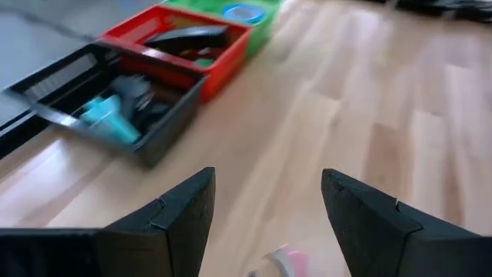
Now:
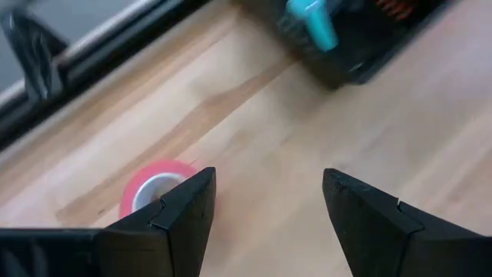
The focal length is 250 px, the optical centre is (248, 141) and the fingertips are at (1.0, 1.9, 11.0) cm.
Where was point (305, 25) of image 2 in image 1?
[108, 129]
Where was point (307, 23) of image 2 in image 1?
[109, 127]
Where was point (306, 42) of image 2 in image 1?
[115, 141]
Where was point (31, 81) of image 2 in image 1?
out of view
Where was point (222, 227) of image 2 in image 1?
out of view
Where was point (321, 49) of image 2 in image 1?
[128, 143]
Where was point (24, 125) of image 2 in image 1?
out of view
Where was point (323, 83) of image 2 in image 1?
[140, 166]
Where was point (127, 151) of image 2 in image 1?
out of view
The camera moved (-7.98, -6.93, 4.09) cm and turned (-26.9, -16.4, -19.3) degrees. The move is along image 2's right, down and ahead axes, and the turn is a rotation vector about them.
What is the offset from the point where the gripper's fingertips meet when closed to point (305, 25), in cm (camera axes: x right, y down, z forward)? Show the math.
In image 1: (108, 129)
Lens distortion: small
With the camera's turn undone = (108, 129) rotated by (26.9, 16.4, 19.3) degrees = (207, -31)
Disparity in x = 207 − 305 = -98 px
Pixels from centre = 207 − 248 = -41 px
Depth = (focal length × move right − pixels from centre × move ahead) ÷ disparity = (250 × (-7.98) − (-41) × 4.09) ÷ (-98) = (-1995 − (-167.69)) ÷ (-98) = -1827.31 ÷ (-98) = 18.6 cm
Right of the camera = (x − centre x) × depth ÷ focal length = (305 − 248) × 18.6 ÷ 250 = 4.2 cm
Down from the camera = (y − centre y) × depth ÷ focal length = (25 − 141) × 18.6 ÷ 250 = -8.6 cm
From the fingertips = (right, down, depth) − fingertips = (4.2, -8.6, 18.6) − (1.0, 1.9, 11.0) = (3.2, -10.5, 7.6) cm
Would closing now pinch that exact spot? no
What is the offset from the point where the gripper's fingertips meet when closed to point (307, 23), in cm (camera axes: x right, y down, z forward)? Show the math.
In image 1: (109, 127)
Lens distortion: small
With the camera's turn undone = (109, 127) rotated by (26.9, 16.4, 19.3) degrees = (209, -33)
Disparity in x = 209 − 307 = -98 px
Pixels from centre = 209 − 248 = -39 px
Depth = (focal length × move right − pixels from centre × move ahead) ÷ disparity = (250 × (-7.98) − (-39) × 4.09) ÷ (-98) = (-1995 − (-159.51)) ÷ (-98) = -1835.49 ÷ (-98) = 18.7 cm
Right of the camera = (x − centre x) × depth ÷ focal length = (307 − 248) × 18.7 ÷ 250 = 4.4 cm
Down from the camera = (y − centre y) × depth ÷ focal length = (23 − 141) × 18.7 ÷ 250 = -8.8 cm
From the fingertips = (right, down, depth) − fingertips = (4.4, -8.8, 18.7) − (1.0, 1.9, 11.0) = (3.4, -10.7, 7.7) cm
Would closing now pinch that exact spot? no
